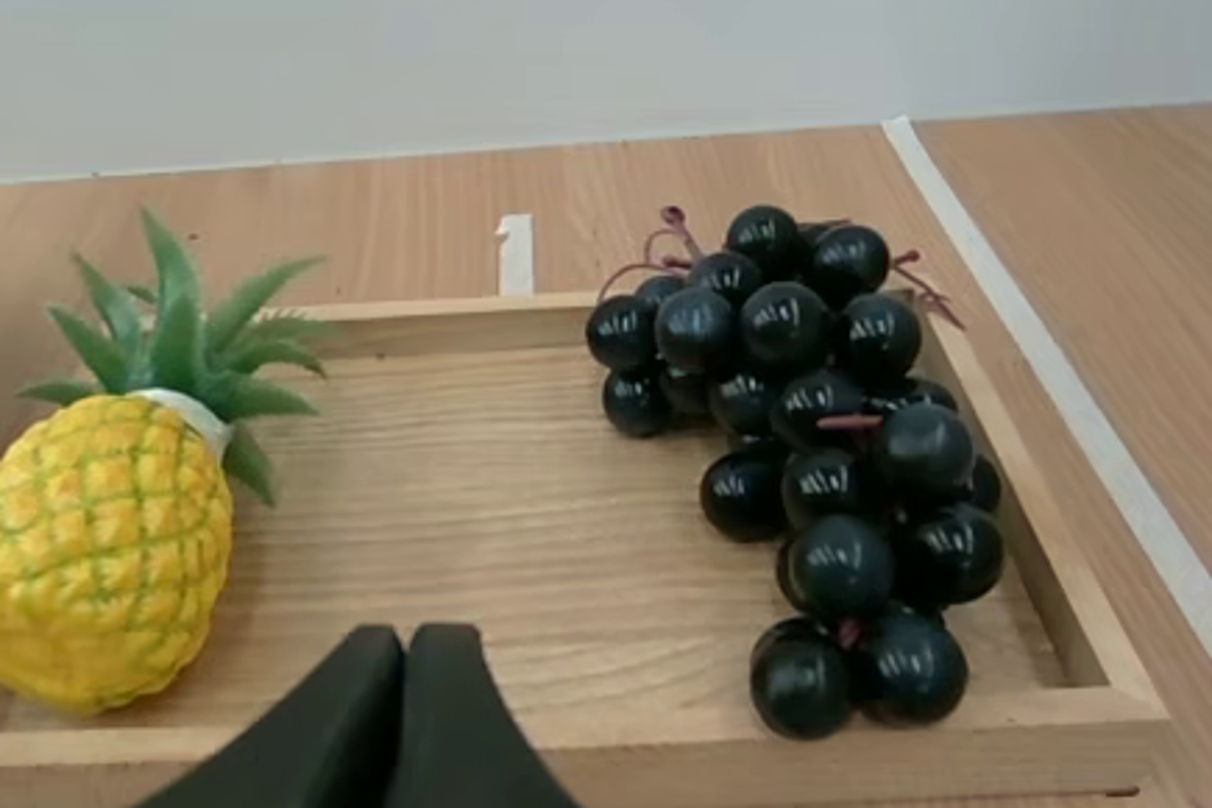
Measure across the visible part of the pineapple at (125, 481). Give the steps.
Actual span ~ 10.1 cm
Edges: (25, 695), (205, 312)
Span in pixels = sqrt((205 - 25)**2 + (695 - 312)**2) = 423 px
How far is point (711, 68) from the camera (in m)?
0.449
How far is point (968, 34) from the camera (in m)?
0.441
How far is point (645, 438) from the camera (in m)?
0.303
